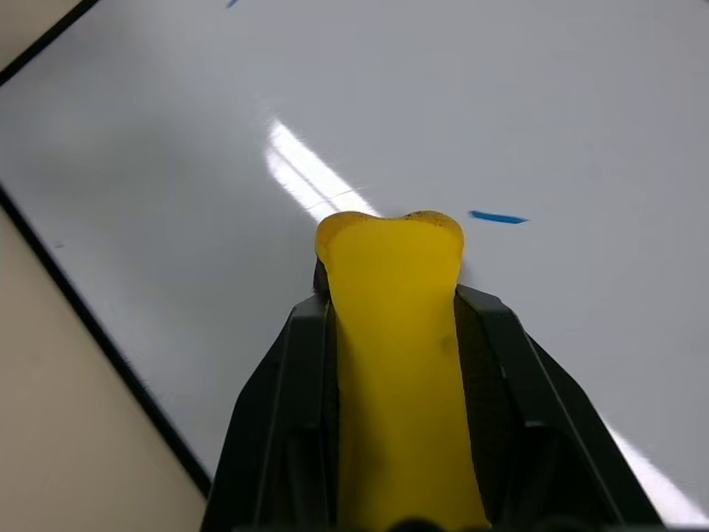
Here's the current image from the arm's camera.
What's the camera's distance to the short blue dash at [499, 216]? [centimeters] 13.3 centimeters
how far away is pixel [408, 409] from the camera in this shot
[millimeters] 83 millimeters
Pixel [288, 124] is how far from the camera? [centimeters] 14.7 centimeters
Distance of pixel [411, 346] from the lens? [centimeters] 8.9 centimeters
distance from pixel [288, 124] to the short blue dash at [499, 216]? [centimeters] 7.5 centimeters
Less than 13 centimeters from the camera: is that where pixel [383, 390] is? Yes
